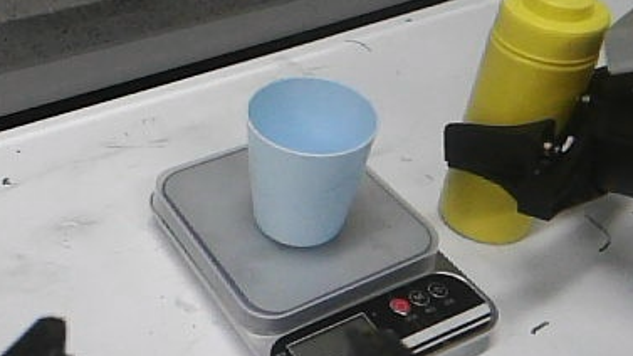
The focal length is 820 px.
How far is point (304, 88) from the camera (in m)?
0.495
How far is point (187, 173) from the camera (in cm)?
55.4
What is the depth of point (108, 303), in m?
0.515
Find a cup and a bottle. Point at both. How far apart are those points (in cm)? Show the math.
Cup: pixel (313, 126), depth ~ 50.7 cm
Bottle: pixel (541, 56), depth ~ 46.3 cm
Difference in the image plane ~ 12.8 cm
Depth difference = 50.7 - 46.3 = 4.4 cm
Straight-line distance = sqrt(difference in the image plane**2 + depth difference**2) = sqrt(12.8**2 + 4.4**2) = 13.5 cm
